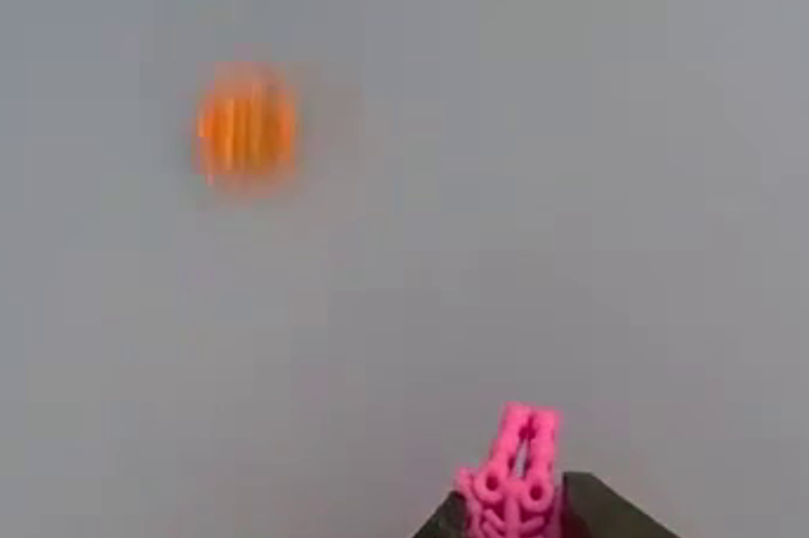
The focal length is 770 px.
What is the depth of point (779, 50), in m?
0.20
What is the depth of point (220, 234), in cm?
18.7
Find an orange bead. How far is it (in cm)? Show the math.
Position in the image: (248, 112)
Edge pixels: (246, 67), (246, 185)
Size in pixels = 185 - 67 = 118 px
Physical size ≈ 3.1 cm
Depth = focal length × physical size / size in pixels = 770 × 3.1 / 118 = 20.2 cm
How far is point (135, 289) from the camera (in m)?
0.18
